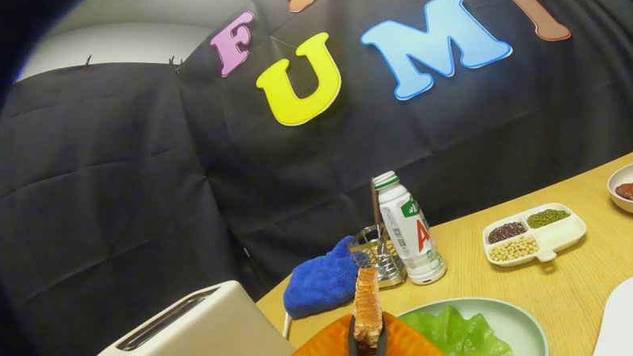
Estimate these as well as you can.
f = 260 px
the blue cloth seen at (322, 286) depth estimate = 41.3 centimetres.
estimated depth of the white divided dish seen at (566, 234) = 23.8 centimetres.
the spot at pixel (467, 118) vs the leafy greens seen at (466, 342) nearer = The leafy greens seen at (466, 342).
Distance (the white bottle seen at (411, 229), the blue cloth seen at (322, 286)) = 19.1 centimetres.
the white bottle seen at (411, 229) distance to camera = 35.7 centimetres.
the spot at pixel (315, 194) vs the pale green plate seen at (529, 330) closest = The pale green plate seen at (529, 330).
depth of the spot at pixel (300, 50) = 82.9 centimetres.
